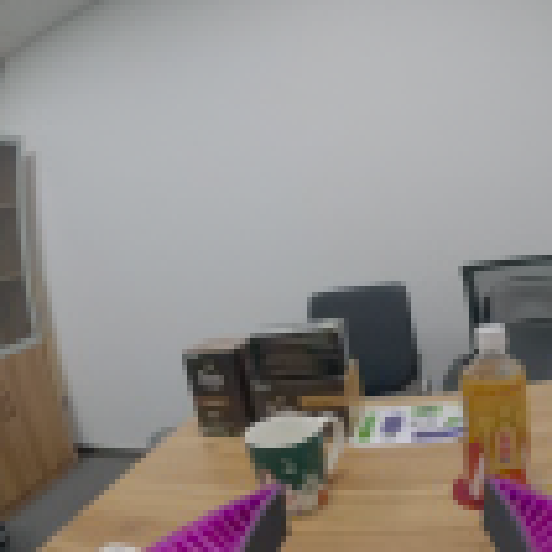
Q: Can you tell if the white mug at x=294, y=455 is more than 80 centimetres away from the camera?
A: No
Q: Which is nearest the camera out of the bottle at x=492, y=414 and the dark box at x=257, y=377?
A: The bottle
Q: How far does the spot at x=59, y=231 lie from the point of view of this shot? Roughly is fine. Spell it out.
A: Two hundred twenty-six centimetres
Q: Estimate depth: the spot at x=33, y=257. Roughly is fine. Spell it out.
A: Two hundred twenty-six centimetres
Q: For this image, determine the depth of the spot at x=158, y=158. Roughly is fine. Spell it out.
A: Two hundred four centimetres
